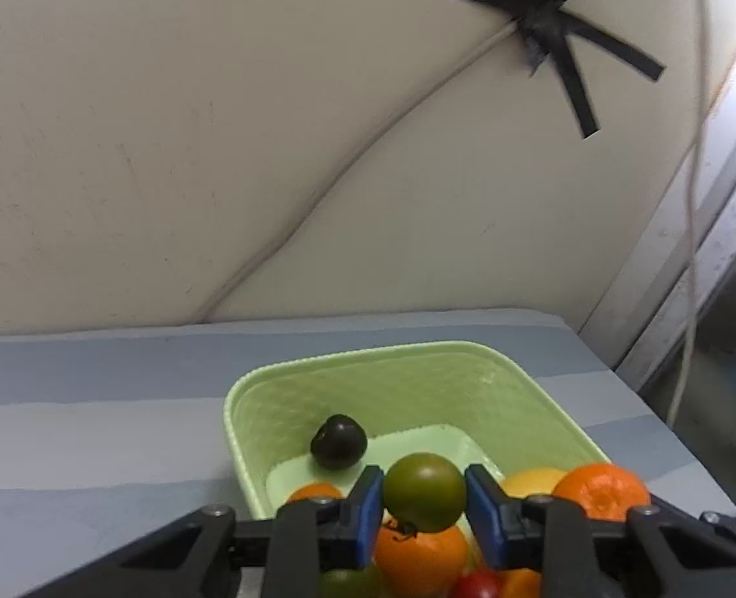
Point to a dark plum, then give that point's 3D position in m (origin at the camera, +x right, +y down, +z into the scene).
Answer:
(339,441), at (-0.015, 0.067, 0.222)

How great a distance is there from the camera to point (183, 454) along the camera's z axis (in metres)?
0.22

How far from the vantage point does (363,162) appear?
0.30 meters

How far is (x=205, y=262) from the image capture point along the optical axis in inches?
11.75

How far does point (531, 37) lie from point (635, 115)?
14.8cm

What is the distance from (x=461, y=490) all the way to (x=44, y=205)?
260 mm

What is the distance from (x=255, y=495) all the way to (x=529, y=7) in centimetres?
30.8

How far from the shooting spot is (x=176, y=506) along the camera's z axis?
197mm

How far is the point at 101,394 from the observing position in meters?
0.24

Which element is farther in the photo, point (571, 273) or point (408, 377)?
point (571, 273)

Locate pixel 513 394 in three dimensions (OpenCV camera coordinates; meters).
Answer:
(0.083, 0.054, 0.263)

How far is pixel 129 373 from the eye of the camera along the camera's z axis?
263 millimetres

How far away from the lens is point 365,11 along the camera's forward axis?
23.7 centimetres

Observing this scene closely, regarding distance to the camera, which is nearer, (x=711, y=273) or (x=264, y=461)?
(x=264, y=461)

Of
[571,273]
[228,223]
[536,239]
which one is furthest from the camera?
[571,273]

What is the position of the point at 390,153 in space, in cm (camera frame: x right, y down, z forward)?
(1.2, -9.4, 30.2)

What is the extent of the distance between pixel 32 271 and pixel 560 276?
44.5 centimetres

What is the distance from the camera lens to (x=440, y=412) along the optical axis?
0.906 ft

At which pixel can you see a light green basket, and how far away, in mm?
[394,373], 250 mm

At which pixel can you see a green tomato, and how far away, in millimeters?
(424, 490), 132 millimeters
